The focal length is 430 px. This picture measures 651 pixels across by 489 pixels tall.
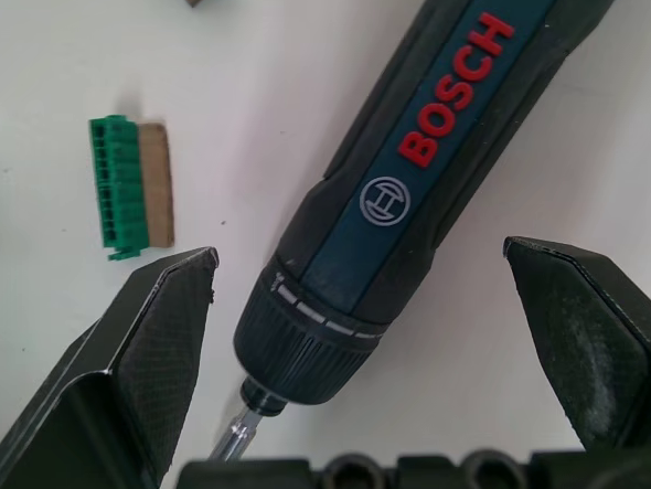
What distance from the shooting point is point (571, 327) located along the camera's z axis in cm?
7.6

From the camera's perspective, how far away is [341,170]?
0.104 metres

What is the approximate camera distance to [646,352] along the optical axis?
59mm

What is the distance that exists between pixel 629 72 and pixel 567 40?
2.8 cm

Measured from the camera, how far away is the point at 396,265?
0.111 m

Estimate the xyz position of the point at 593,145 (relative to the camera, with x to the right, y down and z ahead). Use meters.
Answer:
(0.073, -0.027, 0.115)

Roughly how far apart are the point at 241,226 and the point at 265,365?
56mm

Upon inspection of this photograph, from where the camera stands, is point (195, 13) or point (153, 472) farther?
point (195, 13)

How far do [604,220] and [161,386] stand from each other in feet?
0.384

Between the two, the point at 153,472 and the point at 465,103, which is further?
the point at 465,103

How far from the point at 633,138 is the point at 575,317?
68mm

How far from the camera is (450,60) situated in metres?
0.099

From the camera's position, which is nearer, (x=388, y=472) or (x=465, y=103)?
(x=388, y=472)

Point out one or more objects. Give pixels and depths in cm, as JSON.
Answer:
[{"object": "electric screwdriver", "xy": [422, 182], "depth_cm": 10.4}]

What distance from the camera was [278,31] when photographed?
0.137 meters

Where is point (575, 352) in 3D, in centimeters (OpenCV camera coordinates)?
(4.4, 1.9, 7.5)

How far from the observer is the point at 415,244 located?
10.9 centimetres

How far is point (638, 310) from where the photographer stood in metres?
0.064
